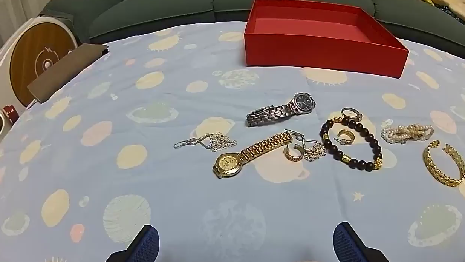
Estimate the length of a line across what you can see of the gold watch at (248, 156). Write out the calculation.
True size ≈ 7.7 cm
Edges: (212, 170), (291, 141)
Apparent size = √((291 − 212)² + (170 − 141)²) = 84 px
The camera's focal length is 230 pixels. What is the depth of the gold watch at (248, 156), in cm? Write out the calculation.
Depth = focal length × true size / apparent size = 230 × 7.7 / 84 = 21.1 cm
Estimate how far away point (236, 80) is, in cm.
28.8
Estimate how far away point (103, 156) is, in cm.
22.1
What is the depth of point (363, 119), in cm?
23.1
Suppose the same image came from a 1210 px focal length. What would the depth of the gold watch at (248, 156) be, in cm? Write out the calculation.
Depth = focal length × true size / apparent size = 1210 × 7.7 / 84 = 110.9 cm
